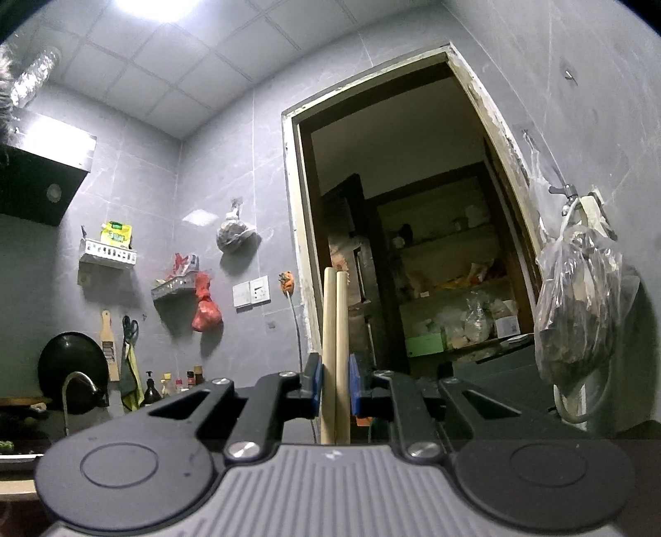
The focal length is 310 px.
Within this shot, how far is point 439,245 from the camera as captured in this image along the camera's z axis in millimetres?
1991

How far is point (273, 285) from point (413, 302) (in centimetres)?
125.1

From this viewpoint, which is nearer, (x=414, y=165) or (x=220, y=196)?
(x=220, y=196)

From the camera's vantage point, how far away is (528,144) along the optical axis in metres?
0.665

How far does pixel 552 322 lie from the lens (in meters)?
0.389

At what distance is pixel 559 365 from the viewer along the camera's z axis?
38.1 centimetres

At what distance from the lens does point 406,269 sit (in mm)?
2074

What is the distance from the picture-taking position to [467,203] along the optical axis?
1.922 metres

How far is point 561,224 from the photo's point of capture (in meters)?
0.516

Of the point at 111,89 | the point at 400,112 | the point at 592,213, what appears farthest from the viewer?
the point at 400,112

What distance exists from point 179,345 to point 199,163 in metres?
0.904

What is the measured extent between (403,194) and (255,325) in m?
1.547

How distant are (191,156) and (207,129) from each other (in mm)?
172

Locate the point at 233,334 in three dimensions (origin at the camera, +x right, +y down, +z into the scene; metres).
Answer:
(-0.378, 0.174, 1.086)

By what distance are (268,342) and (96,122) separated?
1.369m

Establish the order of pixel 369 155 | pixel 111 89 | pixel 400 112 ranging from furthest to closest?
pixel 369 155, pixel 400 112, pixel 111 89

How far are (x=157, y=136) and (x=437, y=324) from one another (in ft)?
6.852

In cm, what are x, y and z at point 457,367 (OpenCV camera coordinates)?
(45.9, 30.0, 106.0)

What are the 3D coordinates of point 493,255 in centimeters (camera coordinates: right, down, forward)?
(102.4, -21.0, 180.3)

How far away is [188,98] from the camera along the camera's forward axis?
1.229 metres

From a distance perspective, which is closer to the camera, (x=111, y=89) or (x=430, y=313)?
(x=111, y=89)

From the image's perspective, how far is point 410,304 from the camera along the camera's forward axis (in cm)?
203.9
